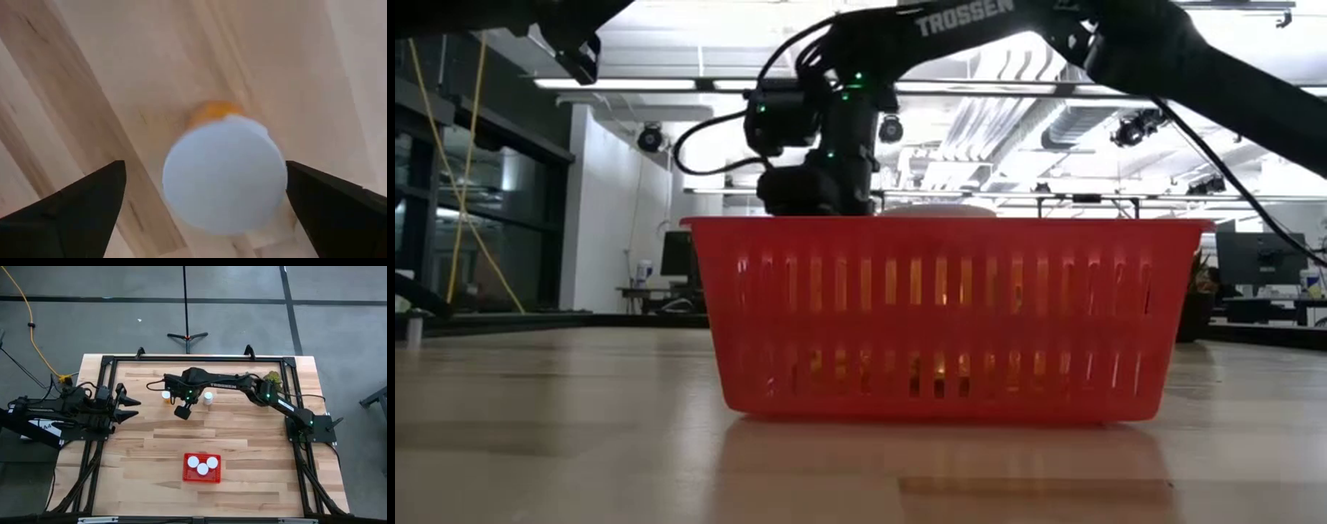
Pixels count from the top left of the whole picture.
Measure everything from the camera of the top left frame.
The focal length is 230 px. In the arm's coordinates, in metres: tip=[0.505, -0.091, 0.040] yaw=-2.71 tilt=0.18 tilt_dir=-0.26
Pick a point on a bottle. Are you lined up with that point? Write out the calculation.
Bottle: at (225, 172)
Going straight down, the gripper lands at: (207, 169)
Gap right in the image ~ 0.008 m
Gap up in the image ~ 0.010 m
Image right, in the arm's axes = (cos(yaw), sin(yaw)) = (cos(-2.71), sin(-2.71)) = (-0.908, -0.418)
Image up, in the arm's axes = (-sin(yaw), cos(yaw)) = (0.418, -0.908)
Move = gap right * image right + gap up * image up = 0.008 * (-0.908, -0.418) + 0.010 * (0.418, -0.908) = (-0.003, -0.012) m
Target = tip + move = (0.505, -0.091) + (-0.003, -0.012) = (0.502, -0.103) m
Length of the move = sqrt((-0.003)**2 + (-0.012)**2) = 0.012 m
Lined up (within 0.02 m)? 0.012 < 0.02, so yes
